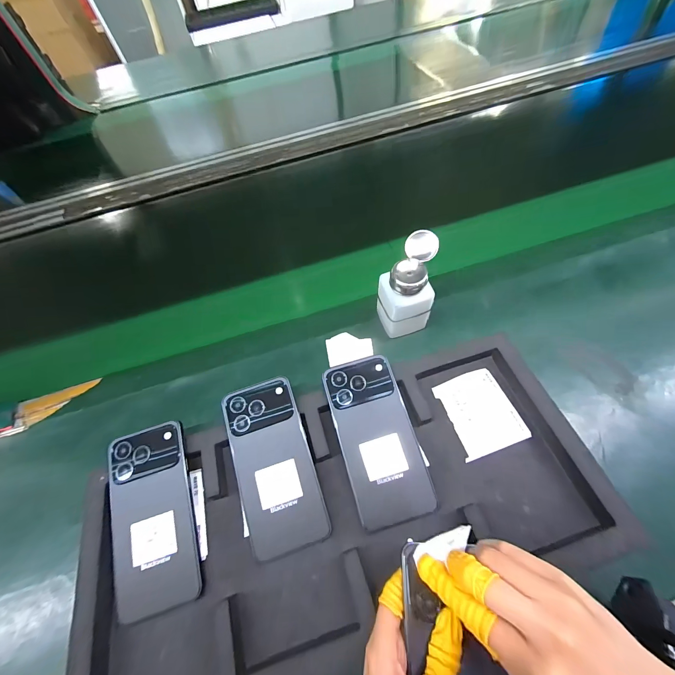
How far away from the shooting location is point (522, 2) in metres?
1.367

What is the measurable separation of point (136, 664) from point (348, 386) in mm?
294

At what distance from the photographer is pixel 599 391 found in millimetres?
345

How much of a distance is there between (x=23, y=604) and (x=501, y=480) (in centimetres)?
48.5

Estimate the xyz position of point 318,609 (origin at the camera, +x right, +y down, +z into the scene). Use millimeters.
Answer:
(-17, 236, 264)

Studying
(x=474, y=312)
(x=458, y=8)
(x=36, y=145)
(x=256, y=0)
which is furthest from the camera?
(x=256, y=0)

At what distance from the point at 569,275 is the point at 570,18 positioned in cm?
186.8

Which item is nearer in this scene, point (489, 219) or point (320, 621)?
point (320, 621)

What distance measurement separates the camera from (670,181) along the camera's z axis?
487 millimetres

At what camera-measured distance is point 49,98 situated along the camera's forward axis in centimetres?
87.4

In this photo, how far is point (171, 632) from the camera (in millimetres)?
265

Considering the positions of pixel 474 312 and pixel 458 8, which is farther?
pixel 458 8

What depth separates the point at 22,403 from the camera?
0.394m

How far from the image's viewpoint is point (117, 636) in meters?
0.264

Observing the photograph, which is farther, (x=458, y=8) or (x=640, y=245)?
(x=458, y=8)

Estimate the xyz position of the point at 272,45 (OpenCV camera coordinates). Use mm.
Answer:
(-388, -1749, 1831)

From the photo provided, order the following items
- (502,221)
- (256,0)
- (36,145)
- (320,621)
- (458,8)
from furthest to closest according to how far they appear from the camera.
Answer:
(256,0)
(458,8)
(36,145)
(502,221)
(320,621)

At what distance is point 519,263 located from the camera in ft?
1.428

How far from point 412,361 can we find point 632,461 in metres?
0.237

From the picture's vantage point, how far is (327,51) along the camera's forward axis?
1891 mm

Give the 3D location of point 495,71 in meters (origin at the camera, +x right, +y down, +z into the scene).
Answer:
(0.863, -1.450, 1.665)

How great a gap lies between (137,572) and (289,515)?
142 millimetres

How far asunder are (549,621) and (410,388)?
0.199 meters
